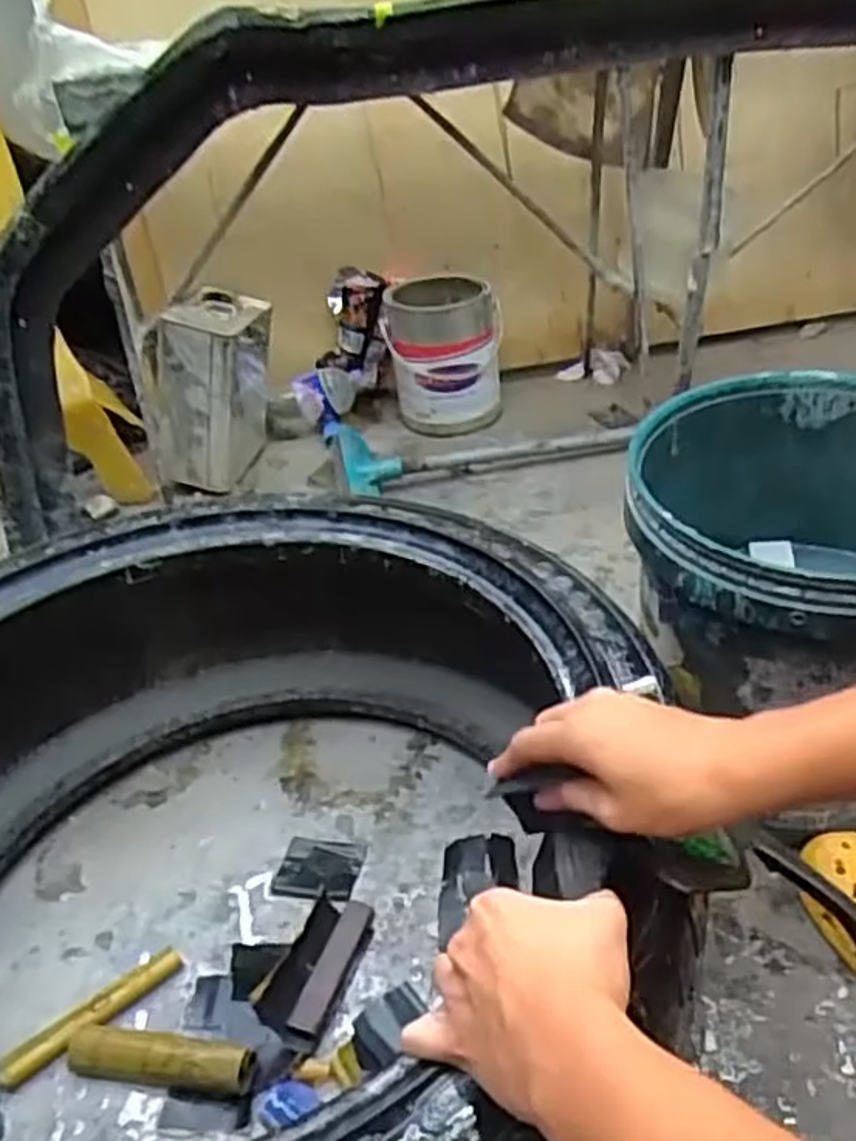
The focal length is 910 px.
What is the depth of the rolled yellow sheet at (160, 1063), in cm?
68.0
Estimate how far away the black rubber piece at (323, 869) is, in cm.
82.1
